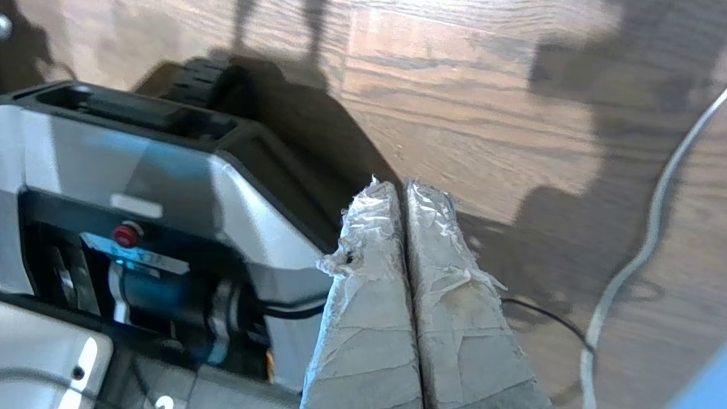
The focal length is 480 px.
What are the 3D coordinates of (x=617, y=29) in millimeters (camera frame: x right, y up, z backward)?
(276, 190, -524)

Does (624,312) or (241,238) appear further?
(624,312)

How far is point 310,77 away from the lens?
64.4 centimetres

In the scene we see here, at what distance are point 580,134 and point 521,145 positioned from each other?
71mm

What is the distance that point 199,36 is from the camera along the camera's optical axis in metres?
0.657

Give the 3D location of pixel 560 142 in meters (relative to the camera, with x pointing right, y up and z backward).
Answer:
(0.247, 0.077, -0.602)

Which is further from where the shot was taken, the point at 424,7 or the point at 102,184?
the point at 424,7

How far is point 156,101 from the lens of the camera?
47.8 centimetres

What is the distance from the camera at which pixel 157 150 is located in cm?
43.1

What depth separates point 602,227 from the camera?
647mm

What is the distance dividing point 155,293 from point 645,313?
68.7cm

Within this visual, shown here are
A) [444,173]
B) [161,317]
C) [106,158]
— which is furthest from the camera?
[444,173]

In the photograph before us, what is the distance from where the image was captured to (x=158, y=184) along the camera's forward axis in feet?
1.490

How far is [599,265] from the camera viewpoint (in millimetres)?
680

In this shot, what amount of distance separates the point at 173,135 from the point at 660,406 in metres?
0.881

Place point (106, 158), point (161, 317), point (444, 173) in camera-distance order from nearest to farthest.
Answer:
point (106, 158) → point (161, 317) → point (444, 173)

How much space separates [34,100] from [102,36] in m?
0.272

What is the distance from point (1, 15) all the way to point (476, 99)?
2.356ft

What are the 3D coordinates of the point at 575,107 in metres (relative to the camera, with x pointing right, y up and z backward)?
(0.254, 0.115, -0.576)

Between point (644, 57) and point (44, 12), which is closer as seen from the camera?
point (644, 57)

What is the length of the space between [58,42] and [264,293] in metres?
0.544

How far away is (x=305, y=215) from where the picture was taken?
1.532ft

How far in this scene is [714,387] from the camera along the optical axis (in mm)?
717
